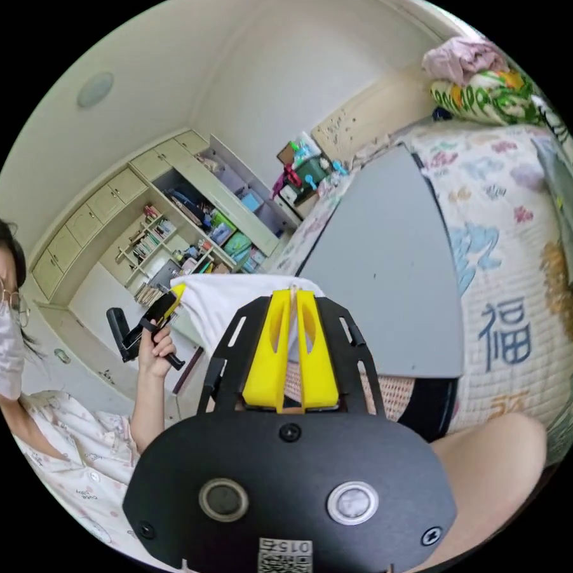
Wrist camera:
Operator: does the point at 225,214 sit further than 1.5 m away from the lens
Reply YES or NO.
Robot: YES
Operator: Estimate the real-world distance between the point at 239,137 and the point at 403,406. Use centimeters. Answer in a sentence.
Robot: The distance separating the point at 239,137 and the point at 403,406 is roughly 380.8 cm.
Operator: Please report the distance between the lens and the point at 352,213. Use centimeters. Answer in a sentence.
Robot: In camera coordinates, the point at 352,213 has a depth of 78.9 cm.
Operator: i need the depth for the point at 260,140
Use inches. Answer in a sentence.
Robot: In this image, the depth of the point at 260,140 is roughly 96.4 in.
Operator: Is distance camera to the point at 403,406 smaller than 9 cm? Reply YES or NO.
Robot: NO
